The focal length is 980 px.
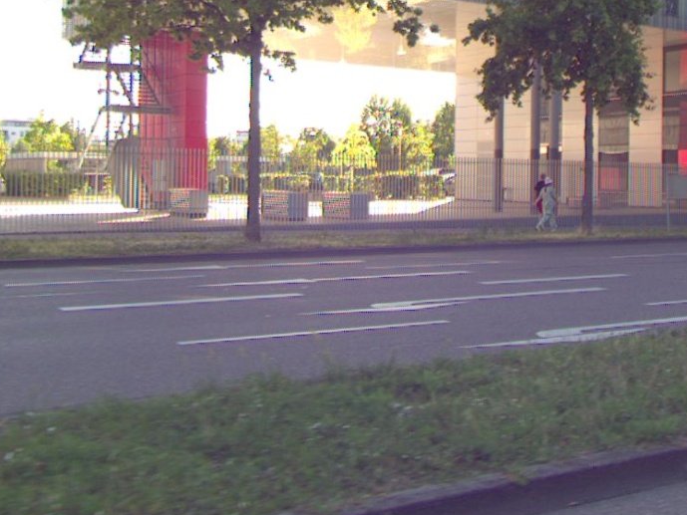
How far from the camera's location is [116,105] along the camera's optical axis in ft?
126

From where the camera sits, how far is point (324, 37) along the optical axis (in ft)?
139

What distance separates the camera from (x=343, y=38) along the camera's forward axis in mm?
42537

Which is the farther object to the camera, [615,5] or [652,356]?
[615,5]

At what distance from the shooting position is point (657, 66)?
41762 millimetres

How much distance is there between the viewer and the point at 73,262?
1684 cm

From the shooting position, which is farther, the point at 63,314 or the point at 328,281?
the point at 328,281

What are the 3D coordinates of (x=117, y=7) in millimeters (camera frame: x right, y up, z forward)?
(-4302, 4583, 18329)

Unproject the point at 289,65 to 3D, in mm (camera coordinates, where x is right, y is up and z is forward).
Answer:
(-1207, 4193, 21957)

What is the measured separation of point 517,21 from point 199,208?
13.3 m

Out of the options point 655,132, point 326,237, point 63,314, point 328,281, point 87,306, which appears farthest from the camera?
point 655,132

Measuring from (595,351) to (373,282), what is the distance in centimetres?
682

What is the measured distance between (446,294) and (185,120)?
28.5 meters

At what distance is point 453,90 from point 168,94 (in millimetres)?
19156

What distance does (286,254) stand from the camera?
18.7 meters

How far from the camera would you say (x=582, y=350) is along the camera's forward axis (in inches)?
276

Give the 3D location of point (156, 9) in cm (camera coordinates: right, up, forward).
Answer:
(-355, 453, 1826)

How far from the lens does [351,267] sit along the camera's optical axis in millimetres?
15786

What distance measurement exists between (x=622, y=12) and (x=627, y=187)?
19508 mm

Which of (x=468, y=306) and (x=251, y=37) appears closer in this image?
(x=468, y=306)

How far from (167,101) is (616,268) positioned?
27.2m

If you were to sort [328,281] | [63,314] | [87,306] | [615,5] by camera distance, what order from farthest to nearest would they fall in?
[615,5] → [328,281] → [87,306] → [63,314]

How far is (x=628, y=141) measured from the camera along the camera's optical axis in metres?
43.3
